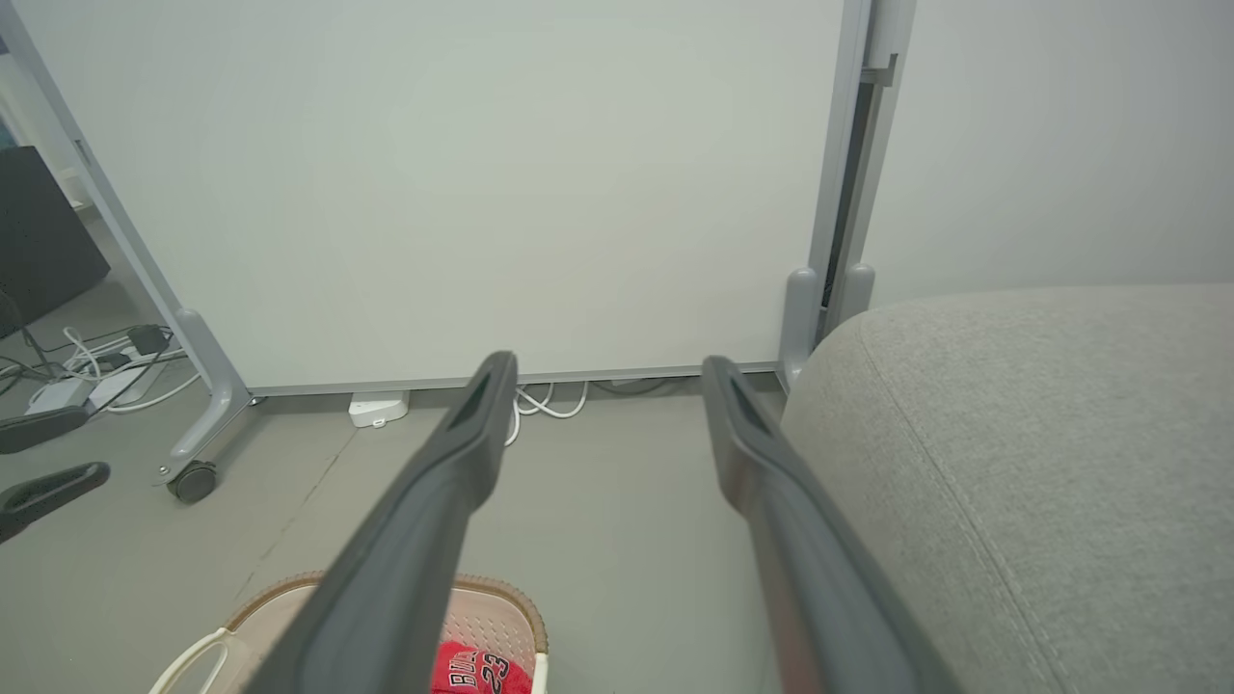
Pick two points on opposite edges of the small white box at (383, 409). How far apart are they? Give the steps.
Physical span: about 10.0 cm
Edges: (349, 409), (408, 409)
Span in the image = 408 - 349 = 59 px
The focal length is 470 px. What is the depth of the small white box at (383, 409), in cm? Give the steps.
Depth = focal length * physical span / span in the image = 470 * 10.0 / 59 = 79.7 cm
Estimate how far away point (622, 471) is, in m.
0.696
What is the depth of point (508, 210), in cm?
62.6
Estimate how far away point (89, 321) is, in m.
1.371
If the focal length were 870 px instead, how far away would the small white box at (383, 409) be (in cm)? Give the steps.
Depth = focal length * physical span / span in the image = 870 * 10.0 / 59 = 147.5 cm
